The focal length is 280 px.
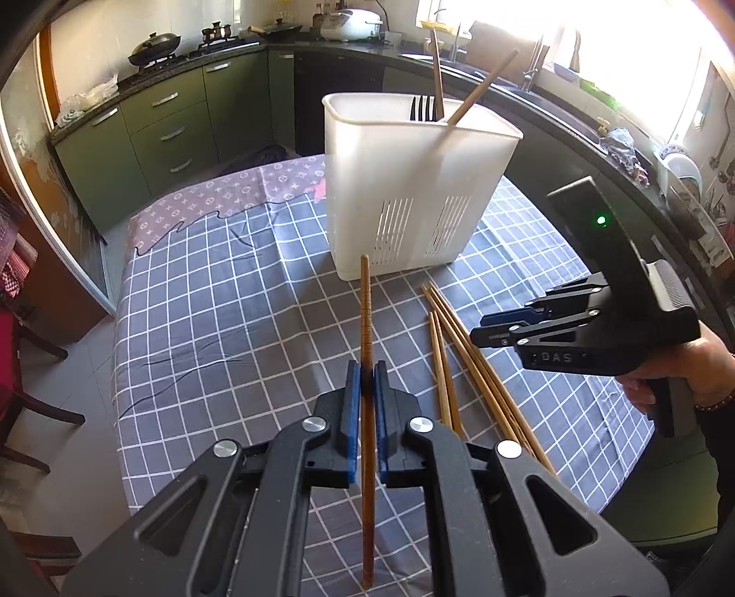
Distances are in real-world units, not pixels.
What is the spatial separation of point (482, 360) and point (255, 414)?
194 mm

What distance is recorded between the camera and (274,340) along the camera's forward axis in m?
0.23

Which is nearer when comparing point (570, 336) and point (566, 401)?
point (570, 336)

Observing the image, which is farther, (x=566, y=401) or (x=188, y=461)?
(x=566, y=401)

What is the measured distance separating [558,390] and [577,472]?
0.300 feet

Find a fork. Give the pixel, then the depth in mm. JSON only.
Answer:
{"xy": [423, 109], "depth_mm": 185}

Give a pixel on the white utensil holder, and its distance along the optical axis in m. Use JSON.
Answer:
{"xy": [414, 184], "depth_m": 0.182}

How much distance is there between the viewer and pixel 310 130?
4.280ft

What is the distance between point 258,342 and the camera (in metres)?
0.23

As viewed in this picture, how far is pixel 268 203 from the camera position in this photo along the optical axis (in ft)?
1.04

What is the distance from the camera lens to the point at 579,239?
0.372 ft

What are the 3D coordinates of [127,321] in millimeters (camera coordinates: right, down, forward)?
(-249, 22, 217)

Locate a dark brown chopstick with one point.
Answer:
(366, 312)

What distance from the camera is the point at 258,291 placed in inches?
9.94

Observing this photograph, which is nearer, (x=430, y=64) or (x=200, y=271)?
(x=200, y=271)

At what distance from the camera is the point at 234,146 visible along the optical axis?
1.44 meters

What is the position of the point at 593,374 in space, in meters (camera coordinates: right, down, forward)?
(0.127, 0.041, 0.116)

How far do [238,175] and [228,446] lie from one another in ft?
1.28

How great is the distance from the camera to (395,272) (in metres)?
0.27

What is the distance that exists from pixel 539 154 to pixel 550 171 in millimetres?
55

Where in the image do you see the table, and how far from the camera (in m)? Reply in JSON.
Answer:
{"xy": [207, 299], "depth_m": 0.242}
